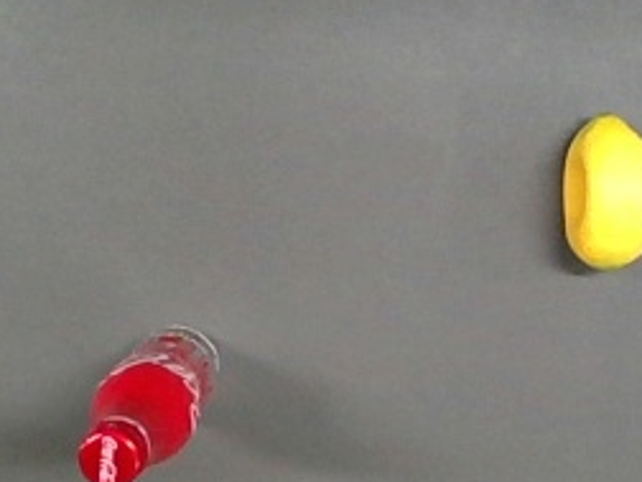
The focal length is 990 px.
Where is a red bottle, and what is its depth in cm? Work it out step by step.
Location: (154, 396)
Edges: (112, 372), (185, 446)
Apparent size = √((185 - 112)² + (446 - 372)²) = 104 px
Physical size ≈ 5.1 cm
Distance from the camera = focal length × physical size / apparent size = 990 × 5.1 / 104 = 48.5 cm
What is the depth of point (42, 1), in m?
0.565
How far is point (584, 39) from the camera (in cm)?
57.4
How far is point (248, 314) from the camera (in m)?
0.599
